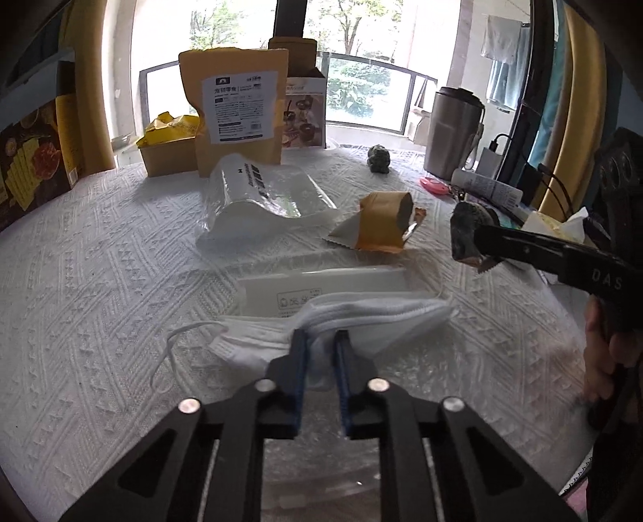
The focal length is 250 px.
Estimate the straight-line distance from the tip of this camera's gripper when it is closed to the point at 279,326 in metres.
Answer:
0.021

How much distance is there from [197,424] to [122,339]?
119 millimetres

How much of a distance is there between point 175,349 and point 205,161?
0.867ft

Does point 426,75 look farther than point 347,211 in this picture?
Yes

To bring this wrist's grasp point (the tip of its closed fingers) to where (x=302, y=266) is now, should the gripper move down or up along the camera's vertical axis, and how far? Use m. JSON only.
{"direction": "up", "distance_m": 0.040}

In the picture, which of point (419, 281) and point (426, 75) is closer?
point (419, 281)

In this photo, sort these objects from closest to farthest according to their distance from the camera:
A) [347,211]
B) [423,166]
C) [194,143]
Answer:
[347,211] < [194,143] < [423,166]

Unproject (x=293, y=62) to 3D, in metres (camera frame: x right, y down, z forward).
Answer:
(-0.043, -0.375, 0.317)

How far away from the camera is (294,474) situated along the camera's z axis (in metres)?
0.087

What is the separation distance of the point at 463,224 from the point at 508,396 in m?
0.125

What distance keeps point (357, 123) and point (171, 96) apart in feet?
5.489

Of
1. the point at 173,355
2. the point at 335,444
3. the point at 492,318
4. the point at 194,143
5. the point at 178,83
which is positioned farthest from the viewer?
the point at 178,83

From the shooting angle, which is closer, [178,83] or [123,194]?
[123,194]

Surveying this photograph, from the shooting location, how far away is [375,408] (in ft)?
0.232

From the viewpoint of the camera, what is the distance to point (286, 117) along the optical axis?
32.8cm

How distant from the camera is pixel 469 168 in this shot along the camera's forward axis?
1.162 feet

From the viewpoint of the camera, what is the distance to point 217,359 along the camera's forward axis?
0.423 feet

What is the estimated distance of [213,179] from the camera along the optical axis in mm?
246

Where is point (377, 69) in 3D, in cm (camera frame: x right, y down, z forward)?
(50.2, -171.8, 149.7)

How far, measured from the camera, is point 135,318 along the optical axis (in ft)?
0.457

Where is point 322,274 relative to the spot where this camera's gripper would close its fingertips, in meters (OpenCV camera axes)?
(0.003, -0.035, 0.035)

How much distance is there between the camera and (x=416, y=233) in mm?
236

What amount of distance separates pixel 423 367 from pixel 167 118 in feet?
1.626

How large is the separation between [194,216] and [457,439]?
0.270 meters

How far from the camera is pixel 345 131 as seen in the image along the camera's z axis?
5.844 feet

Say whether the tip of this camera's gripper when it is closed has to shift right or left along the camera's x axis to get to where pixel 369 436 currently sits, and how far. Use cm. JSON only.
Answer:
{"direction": "right", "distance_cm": 1.7}

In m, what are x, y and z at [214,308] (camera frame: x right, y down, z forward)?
(-0.069, 0.023, 0.154)
